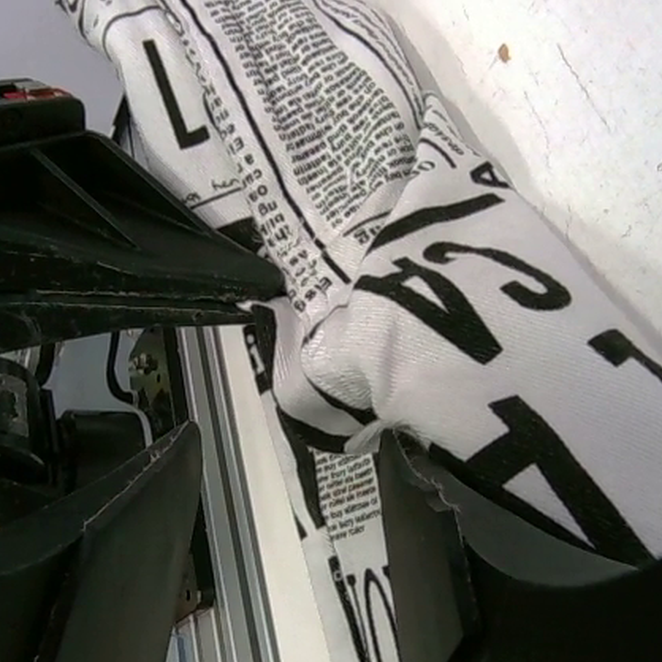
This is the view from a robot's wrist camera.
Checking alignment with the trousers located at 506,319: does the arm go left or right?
right
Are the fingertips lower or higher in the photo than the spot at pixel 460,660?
higher
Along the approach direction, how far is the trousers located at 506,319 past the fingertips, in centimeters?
1.5
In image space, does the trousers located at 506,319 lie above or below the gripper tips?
above
